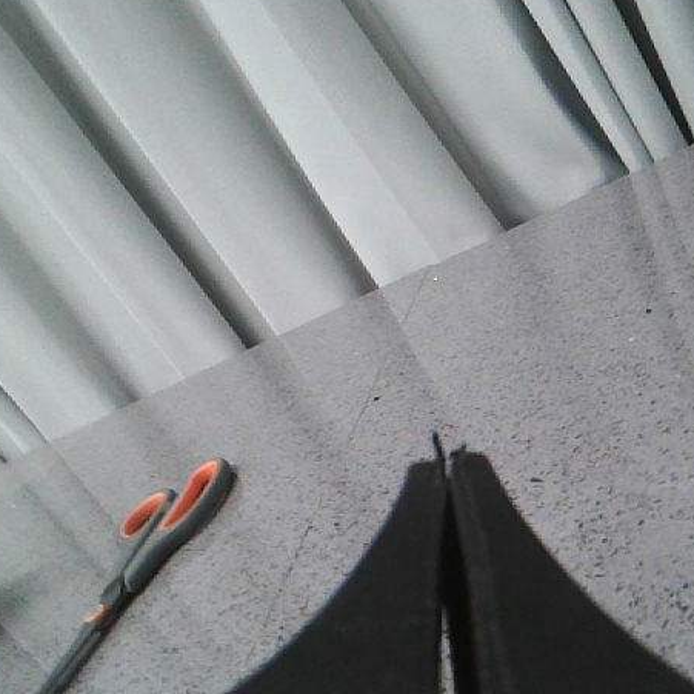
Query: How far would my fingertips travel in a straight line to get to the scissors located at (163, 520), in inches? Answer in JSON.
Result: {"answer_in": 14.6}
